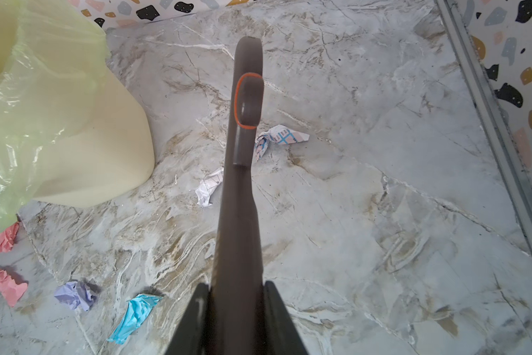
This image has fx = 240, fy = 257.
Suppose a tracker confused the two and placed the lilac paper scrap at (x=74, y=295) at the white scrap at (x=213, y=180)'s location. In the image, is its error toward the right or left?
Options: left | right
right
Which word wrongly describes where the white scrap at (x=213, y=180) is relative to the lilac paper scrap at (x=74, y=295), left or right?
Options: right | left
left
